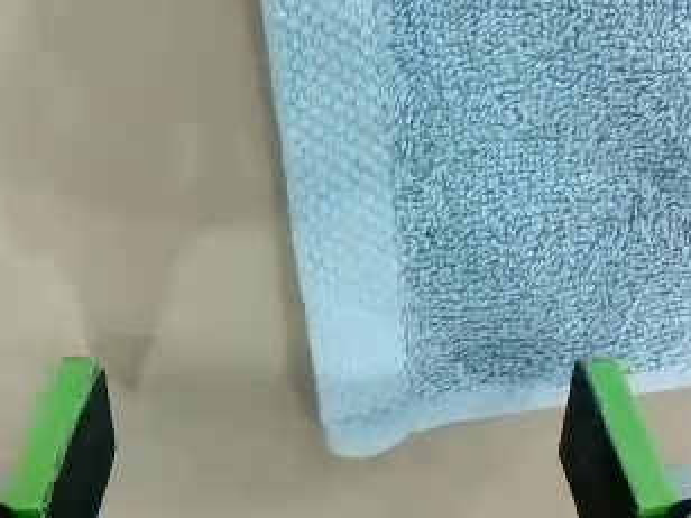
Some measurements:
How far away from the viewer does the spot at pixel x=158, y=77 sit, in centimetres? Answer in JSON.
Answer:
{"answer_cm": 12.7}
Estimate the true distance between the spot at pixel x=115, y=395 and the spot at pixel x=431, y=364. [centimetres] Answer in JSON.
Answer:
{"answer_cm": 6.3}
If you measured straight from the spot at pixel x=256, y=28 to the spot at pixel x=303, y=362 with a ruler, what would you get, in centimetres? Answer in JSON.
Answer:
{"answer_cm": 6.5}
Give the depth of the spot at pixel x=115, y=395 relative to the camera. [centimetres] Answer in JSON.
Answer:
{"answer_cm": 15.9}
